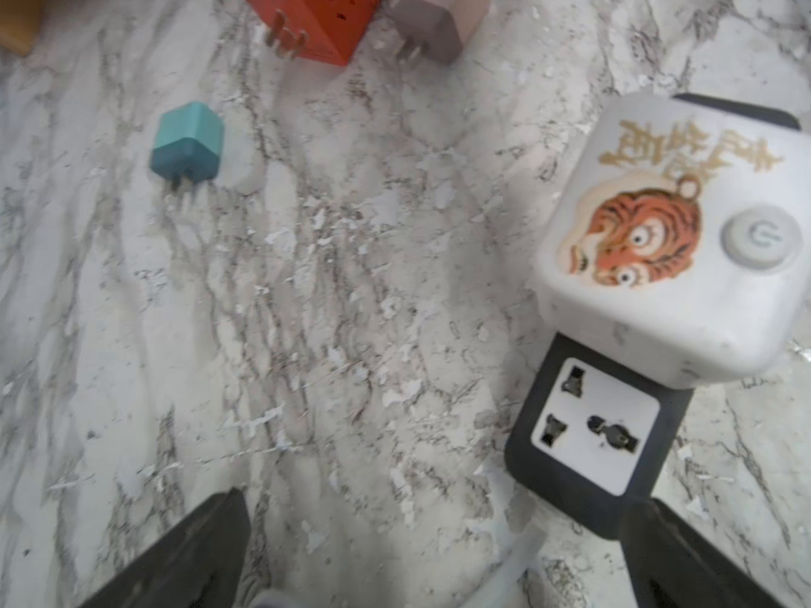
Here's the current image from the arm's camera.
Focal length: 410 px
Q: Looking at the wrist camera feed, what's the up/down separation between the plug at 439,12 and the gripper's pointing line?
(A) up: 112 millimetres (B) down: 112 millimetres
A: (A)
Q: How much farther forward along the tool axis is the plug at 439,12 than the fingertips?
(A) 204 millimetres (B) 340 millimetres (C) 122 millimetres
A: (A)
Q: how much left or right till im lined up with the plug at 439,12
A: right: 5 millimetres
